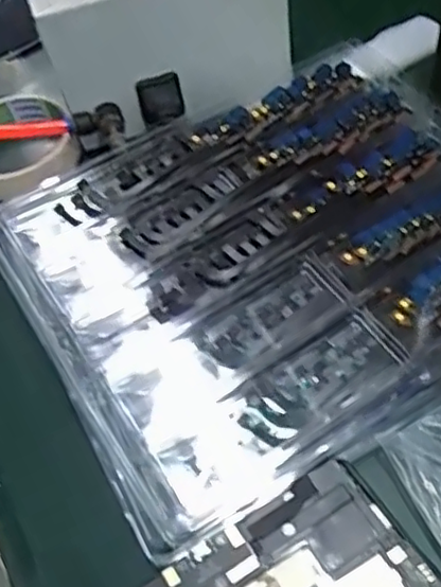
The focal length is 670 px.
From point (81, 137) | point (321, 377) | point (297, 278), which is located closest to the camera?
point (321, 377)

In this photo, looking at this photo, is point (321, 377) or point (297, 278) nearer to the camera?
point (321, 377)

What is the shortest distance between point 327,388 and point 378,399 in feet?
0.08

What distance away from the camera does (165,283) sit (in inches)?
14.37

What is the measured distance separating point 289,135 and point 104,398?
0.642 ft

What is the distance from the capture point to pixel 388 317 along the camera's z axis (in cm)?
33.2

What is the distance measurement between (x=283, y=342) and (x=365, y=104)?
178 millimetres

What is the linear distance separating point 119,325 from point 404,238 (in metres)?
0.16

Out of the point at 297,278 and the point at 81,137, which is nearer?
the point at 297,278

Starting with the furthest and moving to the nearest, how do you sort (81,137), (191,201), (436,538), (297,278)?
(81,137) → (191,201) → (297,278) → (436,538)

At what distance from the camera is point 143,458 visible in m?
0.32

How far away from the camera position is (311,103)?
43.1 cm

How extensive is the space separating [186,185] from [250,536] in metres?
0.20

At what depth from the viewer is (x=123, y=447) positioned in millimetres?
319

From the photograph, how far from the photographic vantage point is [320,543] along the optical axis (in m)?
0.28

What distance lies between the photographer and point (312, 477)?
0.29m

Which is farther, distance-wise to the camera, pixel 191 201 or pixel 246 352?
pixel 191 201

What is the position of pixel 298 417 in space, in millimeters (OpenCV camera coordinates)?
(36, 57, 307)

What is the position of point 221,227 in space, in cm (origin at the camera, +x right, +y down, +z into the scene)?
(0.0, -3.6, 37.1)

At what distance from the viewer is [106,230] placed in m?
0.38

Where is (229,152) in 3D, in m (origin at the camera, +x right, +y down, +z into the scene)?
(0.006, -0.084, 0.404)

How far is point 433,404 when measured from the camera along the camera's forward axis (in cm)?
31.8

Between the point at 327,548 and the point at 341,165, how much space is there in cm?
21.5
